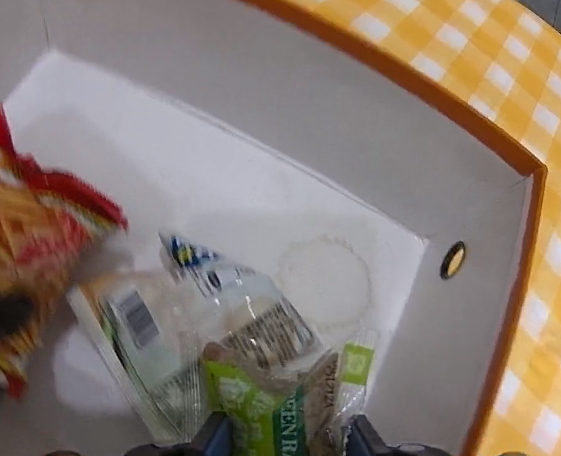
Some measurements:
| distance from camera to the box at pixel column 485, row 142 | 19.8 cm |
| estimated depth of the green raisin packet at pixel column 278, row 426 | 12.0 cm |
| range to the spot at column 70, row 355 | 22.0 cm |
